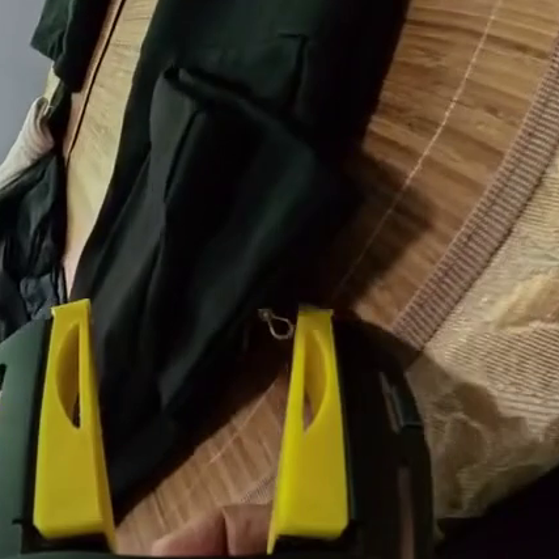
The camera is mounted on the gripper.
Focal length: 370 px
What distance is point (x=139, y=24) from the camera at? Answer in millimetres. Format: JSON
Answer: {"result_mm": 451}
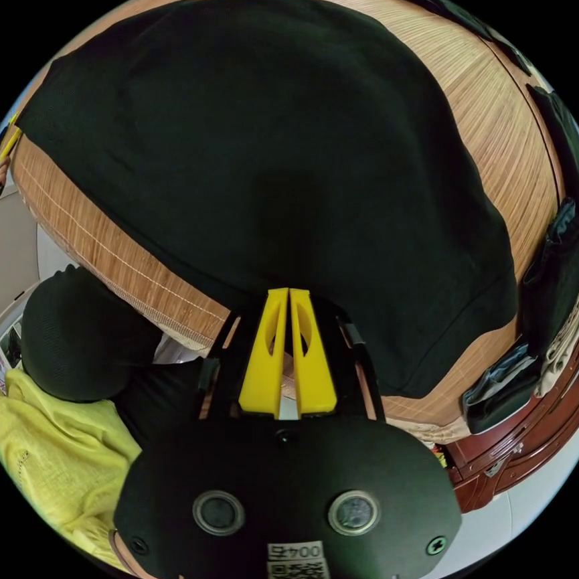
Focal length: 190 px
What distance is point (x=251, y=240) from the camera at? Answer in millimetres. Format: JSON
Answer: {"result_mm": 181}
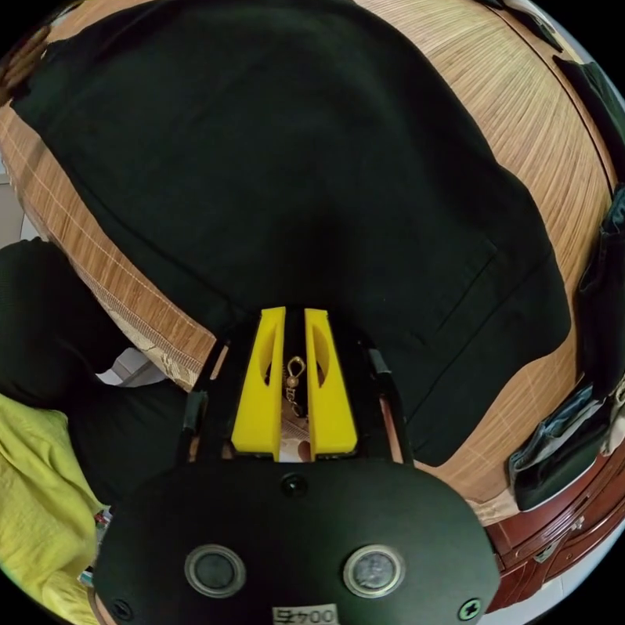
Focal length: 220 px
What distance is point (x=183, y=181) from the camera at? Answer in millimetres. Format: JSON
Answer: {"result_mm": 162}
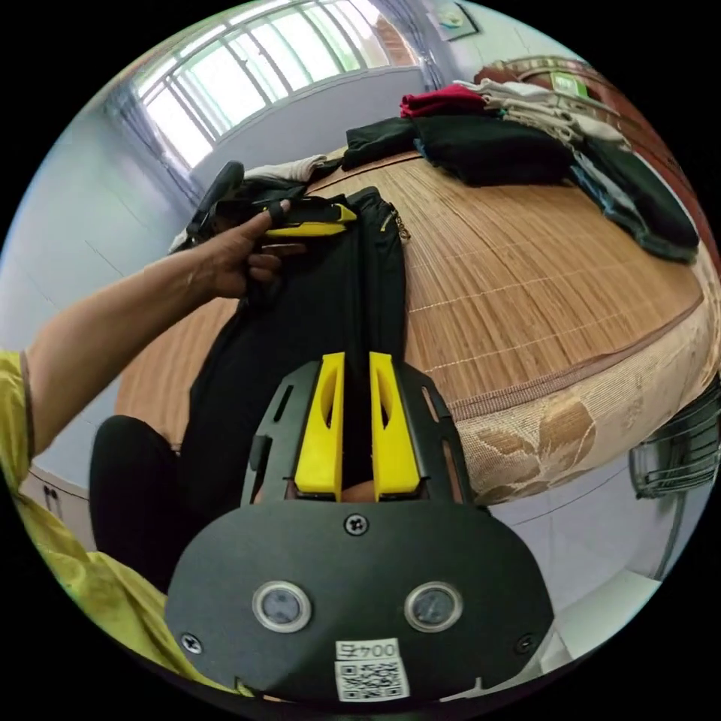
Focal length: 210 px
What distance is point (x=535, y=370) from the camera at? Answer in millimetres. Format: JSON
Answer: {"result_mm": 143}
